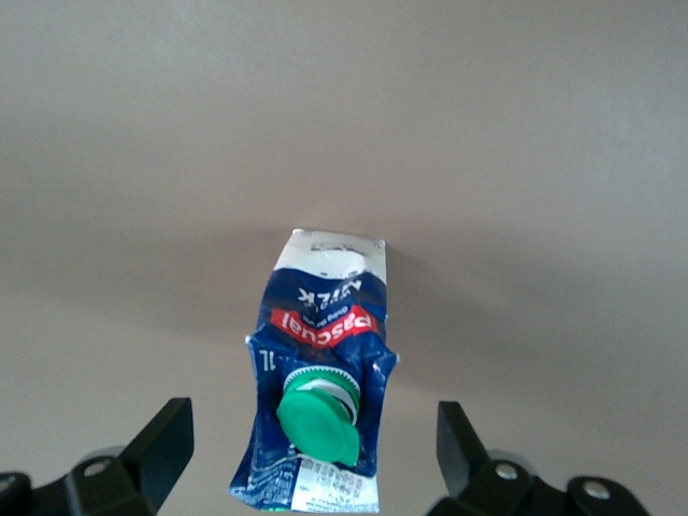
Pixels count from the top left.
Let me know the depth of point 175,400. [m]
0.144 m.

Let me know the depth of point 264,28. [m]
0.294 m.

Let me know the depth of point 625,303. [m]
0.348 m.

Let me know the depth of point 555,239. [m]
0.334 m.

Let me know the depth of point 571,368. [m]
0.369 m.

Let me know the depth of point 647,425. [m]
0.384 m.

